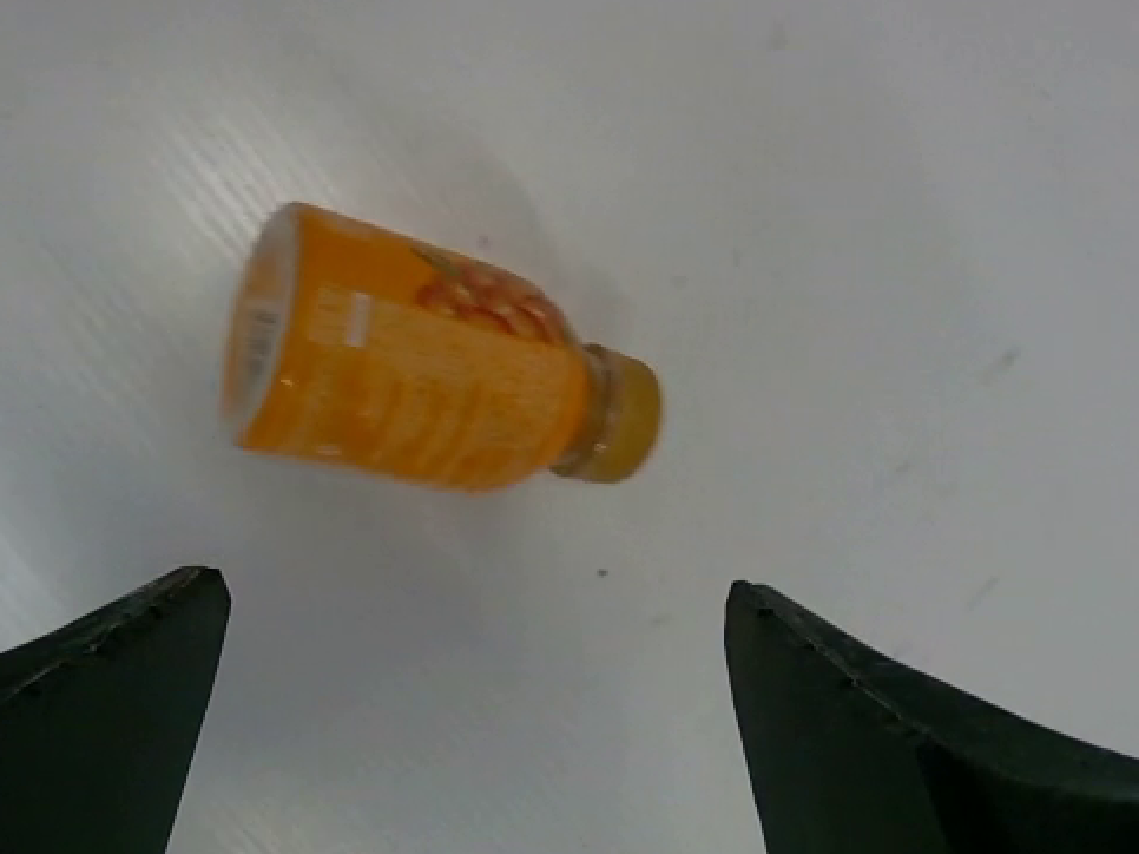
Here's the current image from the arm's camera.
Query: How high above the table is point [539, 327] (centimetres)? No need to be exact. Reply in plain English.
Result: Point [539, 327] is 5 centimetres above the table.
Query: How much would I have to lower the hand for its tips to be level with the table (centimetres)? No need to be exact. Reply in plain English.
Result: To bring its tips level with the table, the hand must descend 15 centimetres.
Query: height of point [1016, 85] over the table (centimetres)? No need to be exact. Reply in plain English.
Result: Point [1016, 85] is 0 centimetres above the table.
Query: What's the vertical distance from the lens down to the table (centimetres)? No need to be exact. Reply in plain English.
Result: The lens's height over the table is 29 centimetres.
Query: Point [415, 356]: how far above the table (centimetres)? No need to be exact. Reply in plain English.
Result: Relative to the table, the height of point [415, 356] is 7 centimetres.
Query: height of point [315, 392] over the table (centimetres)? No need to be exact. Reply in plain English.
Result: Relative to the table, the height of point [315, 392] is 7 centimetres.
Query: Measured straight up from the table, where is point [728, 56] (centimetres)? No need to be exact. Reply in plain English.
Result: Measured up from the table, point [728, 56] is at 0 centimetres.
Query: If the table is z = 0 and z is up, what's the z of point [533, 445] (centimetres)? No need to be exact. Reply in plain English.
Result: Relative to the table, the height of point [533, 445] is 6 centimetres.
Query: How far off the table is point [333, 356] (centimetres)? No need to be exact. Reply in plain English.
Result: Point [333, 356] is 7 centimetres above the table.
